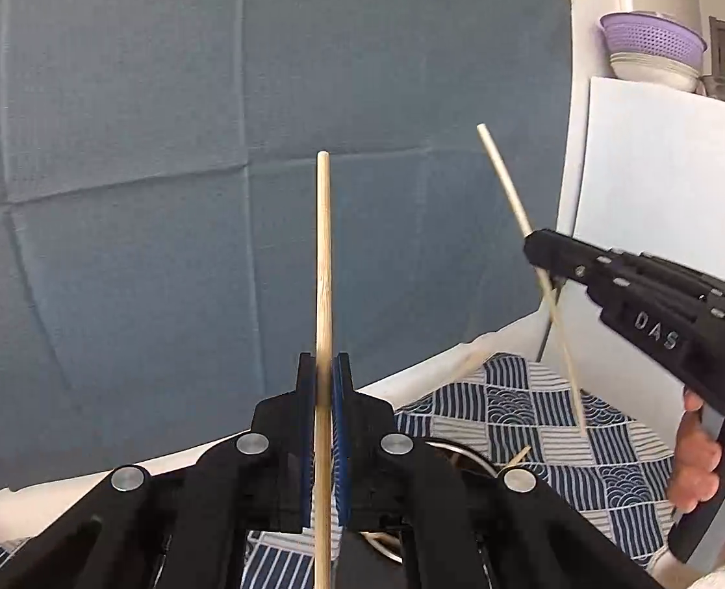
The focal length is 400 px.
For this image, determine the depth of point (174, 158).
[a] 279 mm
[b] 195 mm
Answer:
[a]
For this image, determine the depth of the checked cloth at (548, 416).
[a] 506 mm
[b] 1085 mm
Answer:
[a]
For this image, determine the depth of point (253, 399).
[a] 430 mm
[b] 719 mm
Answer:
[a]
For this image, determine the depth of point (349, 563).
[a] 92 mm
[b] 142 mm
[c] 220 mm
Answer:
[c]
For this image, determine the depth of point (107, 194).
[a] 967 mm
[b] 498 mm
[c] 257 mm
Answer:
[c]
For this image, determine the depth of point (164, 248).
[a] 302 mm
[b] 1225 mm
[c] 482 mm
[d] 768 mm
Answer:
[a]
